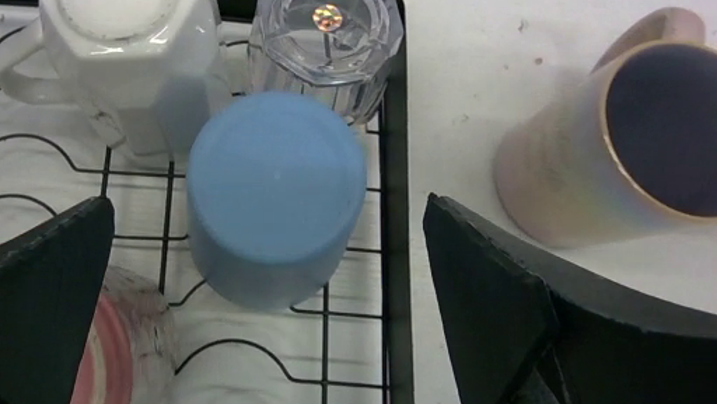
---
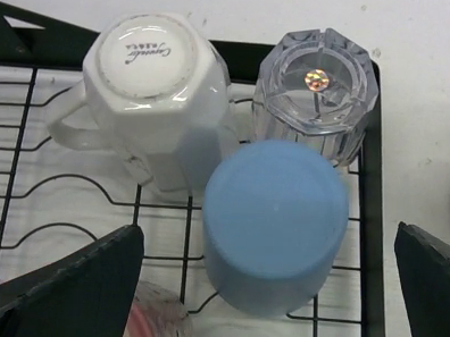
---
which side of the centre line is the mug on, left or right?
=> left
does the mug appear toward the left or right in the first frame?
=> left
